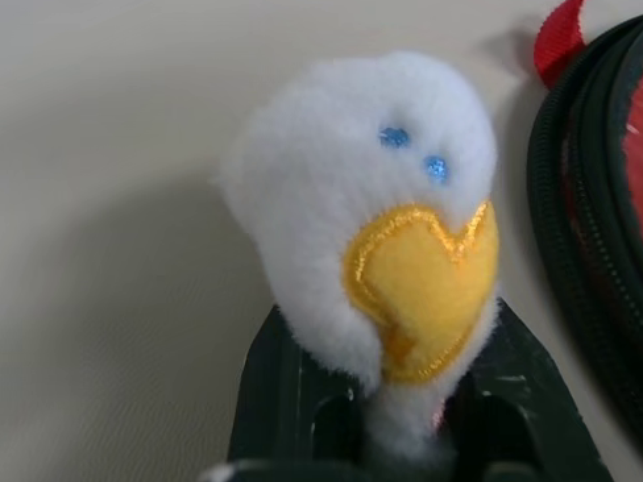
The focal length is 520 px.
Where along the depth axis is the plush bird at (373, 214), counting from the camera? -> roughly 6.2 centimeters
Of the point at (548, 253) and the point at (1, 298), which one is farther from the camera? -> the point at (548, 253)
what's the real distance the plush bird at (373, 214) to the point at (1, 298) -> roughly 7.8 centimeters
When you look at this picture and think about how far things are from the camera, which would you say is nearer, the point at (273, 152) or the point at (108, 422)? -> the point at (273, 152)
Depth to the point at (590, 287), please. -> roughly 11.2 centimeters
